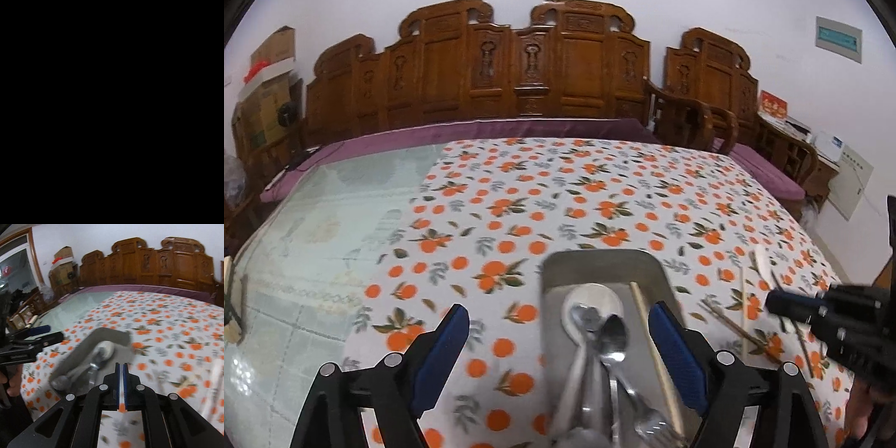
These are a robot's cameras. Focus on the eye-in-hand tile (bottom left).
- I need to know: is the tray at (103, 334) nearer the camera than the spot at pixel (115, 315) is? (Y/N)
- Y
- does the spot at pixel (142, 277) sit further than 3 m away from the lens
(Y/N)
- N
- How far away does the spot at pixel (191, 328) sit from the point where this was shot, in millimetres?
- About 286 mm from the camera.
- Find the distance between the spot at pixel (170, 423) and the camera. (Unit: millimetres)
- Its depth is about 43 mm.
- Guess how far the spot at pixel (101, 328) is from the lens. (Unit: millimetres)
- The depth is 299 mm.
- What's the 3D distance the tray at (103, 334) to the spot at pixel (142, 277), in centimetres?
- Just about 115.4 cm.
